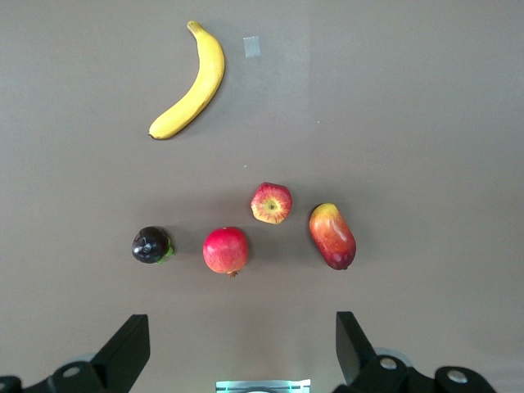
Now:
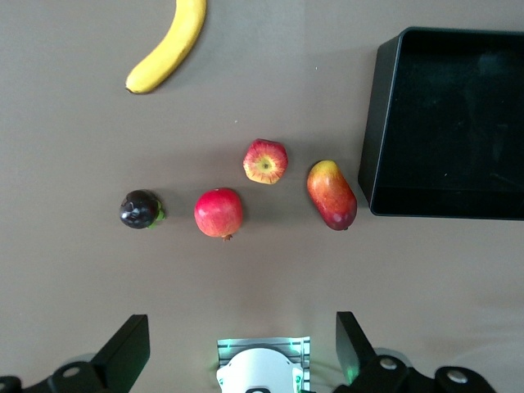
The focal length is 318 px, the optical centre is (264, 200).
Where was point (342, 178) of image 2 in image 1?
[342, 220]
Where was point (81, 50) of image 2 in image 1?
[112, 101]
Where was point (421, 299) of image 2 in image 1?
[420, 342]
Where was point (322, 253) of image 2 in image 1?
[323, 293]
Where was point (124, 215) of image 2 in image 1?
[136, 250]
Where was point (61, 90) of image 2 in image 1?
[90, 134]
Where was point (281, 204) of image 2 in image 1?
[284, 243]
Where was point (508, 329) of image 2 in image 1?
[512, 379]
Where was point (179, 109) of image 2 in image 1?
[195, 153]
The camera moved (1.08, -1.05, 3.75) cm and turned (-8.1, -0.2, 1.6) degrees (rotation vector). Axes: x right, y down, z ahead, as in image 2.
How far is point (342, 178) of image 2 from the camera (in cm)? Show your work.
Same point in image 1: (342, 220)
Lens distortion: small
Corrected for the turn = (342, 220) rotated by (8.1, 0.2, -1.6) degrees = (343, 173)
Parallax in y = 173 - 178 = -5 px, too small to triangulate
Estimated depth: about 49.4 cm
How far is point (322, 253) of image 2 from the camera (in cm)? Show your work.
Same point in image 1: (323, 293)
Lens distortion: small
Corrected for the turn = (323, 293) rotated by (8.1, 0.2, -1.6) degrees = (324, 244)
Parallax in y = 244 - 253 = -9 px, too small to triangulate
Estimated depth: about 58.6 cm
